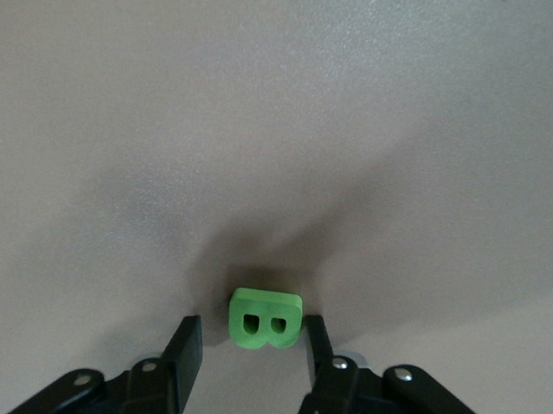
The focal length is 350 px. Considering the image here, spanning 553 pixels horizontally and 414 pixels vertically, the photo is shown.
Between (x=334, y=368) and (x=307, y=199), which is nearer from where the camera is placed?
(x=334, y=368)

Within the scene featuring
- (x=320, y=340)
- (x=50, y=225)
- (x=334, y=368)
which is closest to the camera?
(x=334, y=368)

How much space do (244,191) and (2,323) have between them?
0.140 metres

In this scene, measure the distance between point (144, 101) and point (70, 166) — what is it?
0.044 metres

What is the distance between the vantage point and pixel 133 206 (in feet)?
0.481

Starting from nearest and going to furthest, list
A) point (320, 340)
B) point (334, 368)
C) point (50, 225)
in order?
point (334, 368) < point (320, 340) < point (50, 225)

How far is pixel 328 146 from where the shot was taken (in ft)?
0.440

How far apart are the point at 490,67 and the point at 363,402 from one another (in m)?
0.121

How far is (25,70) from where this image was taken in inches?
5.34

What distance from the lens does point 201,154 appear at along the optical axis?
0.139 m

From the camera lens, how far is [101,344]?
16.6 centimetres

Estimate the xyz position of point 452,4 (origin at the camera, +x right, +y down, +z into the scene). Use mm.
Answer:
(60, -70, 118)

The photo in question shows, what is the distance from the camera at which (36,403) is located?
0.313 feet

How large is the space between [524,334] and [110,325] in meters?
0.185

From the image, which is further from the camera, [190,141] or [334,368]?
[190,141]

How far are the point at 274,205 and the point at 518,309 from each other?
0.111m

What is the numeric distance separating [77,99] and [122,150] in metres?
0.026

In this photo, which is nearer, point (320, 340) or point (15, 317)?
point (320, 340)

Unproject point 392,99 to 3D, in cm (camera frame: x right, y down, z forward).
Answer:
(4.3, -4.0, 12.8)

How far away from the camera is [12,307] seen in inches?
6.50

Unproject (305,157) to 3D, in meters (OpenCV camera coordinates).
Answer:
(0.011, -0.019, 0.136)

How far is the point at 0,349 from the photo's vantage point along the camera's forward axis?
0.172m

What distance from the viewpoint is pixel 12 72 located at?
0.447 feet
